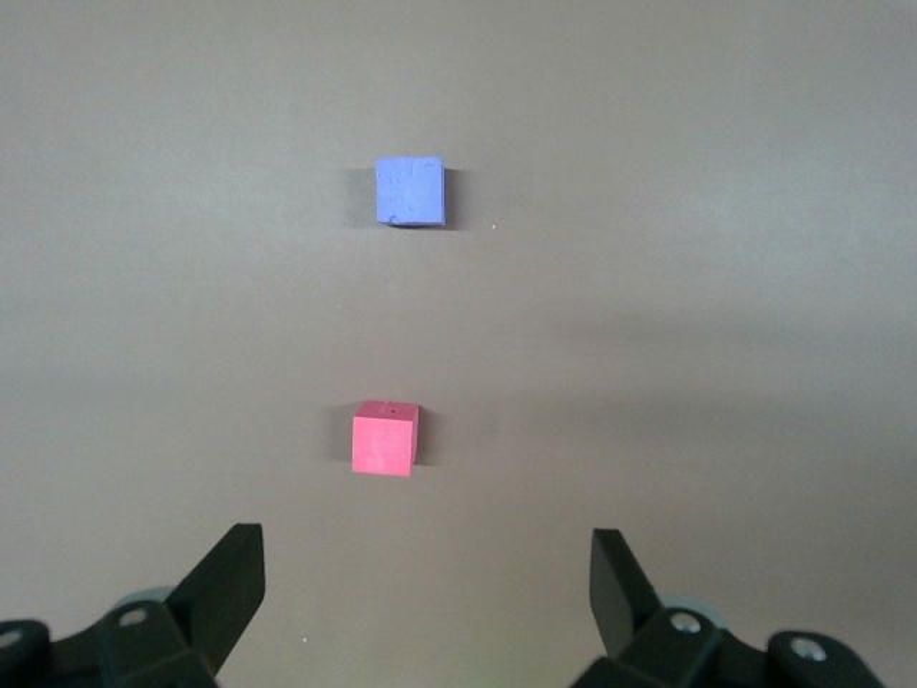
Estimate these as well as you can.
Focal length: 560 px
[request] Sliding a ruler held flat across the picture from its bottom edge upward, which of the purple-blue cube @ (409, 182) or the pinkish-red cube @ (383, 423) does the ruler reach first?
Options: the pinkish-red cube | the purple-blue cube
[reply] the pinkish-red cube
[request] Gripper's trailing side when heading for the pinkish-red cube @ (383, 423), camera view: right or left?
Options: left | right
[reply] right
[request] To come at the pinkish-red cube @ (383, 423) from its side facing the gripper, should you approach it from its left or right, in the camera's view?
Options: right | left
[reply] right
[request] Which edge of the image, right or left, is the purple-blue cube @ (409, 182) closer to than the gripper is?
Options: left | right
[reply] left
